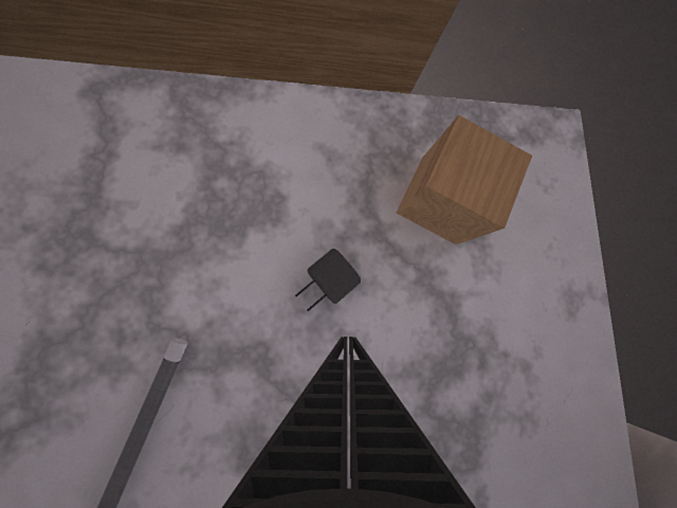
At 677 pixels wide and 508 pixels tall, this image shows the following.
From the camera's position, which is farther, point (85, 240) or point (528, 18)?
point (528, 18)

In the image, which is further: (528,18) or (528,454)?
(528,18)

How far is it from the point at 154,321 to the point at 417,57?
2.305 ft

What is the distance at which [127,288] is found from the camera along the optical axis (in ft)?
0.617

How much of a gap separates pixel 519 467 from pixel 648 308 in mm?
1492

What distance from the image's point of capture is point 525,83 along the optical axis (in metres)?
1.247

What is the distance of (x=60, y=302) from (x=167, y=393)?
0.301 feet

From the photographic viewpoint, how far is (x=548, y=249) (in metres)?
0.234

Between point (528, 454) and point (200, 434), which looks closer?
point (200, 434)

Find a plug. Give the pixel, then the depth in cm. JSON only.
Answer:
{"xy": [332, 276], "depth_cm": 18.6}

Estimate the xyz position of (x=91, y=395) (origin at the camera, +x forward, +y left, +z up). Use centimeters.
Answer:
(17.6, 15.6, -8.9)

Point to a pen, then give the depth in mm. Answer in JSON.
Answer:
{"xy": [143, 424], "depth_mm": 169}

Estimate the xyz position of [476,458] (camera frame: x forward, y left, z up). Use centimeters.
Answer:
(20.0, -9.9, -14.7)

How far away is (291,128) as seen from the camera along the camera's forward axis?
0.221 metres

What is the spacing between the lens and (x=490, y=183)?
17.3cm

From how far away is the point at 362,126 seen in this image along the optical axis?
22.9 cm

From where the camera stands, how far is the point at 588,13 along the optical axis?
1361 millimetres

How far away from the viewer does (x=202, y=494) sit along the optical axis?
176mm

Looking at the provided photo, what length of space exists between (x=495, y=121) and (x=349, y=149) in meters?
0.136

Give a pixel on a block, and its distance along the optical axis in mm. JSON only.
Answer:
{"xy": [465, 183], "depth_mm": 171}
